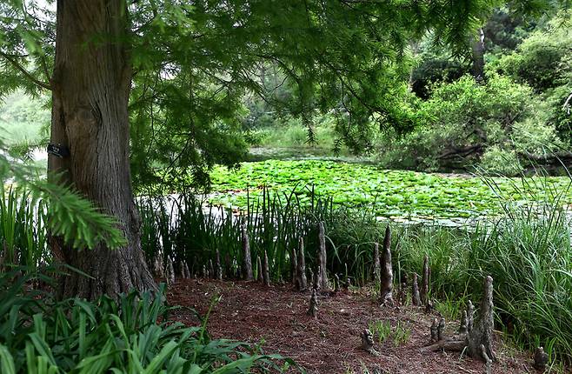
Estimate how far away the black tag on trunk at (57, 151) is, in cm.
225.8
